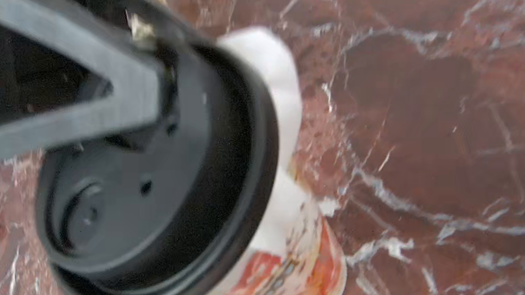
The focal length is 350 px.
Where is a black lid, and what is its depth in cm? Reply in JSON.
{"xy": [150, 201], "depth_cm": 9.4}
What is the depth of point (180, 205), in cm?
8.9
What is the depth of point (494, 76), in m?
0.241
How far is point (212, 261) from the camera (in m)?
0.093
